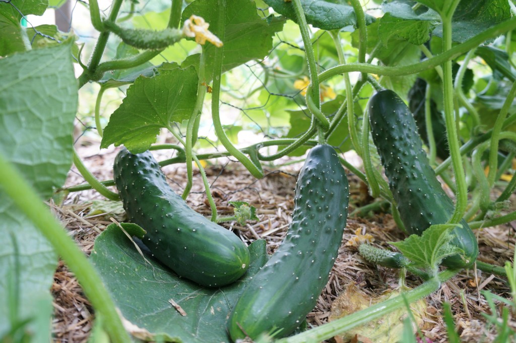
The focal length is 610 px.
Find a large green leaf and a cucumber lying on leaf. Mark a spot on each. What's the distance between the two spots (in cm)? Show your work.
Large green leaf: pixel (152, 108), depth ≈ 52.7 cm
Cucumber lying on leaf: pixel (176, 224), depth ≈ 50.7 cm
Gap in the image plane ≈ 10.2 cm
Depth gap = 52.7 − 50.7 = 2.0 cm
Straight-line distance = √(gap in the image plane² + depth gap²) = √(10.2² + 2.0²) = 10.4 cm
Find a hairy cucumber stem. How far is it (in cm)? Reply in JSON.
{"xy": [452, 121], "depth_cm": 49.7}
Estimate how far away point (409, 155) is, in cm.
57.1
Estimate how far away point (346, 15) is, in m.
0.538
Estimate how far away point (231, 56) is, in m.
0.627
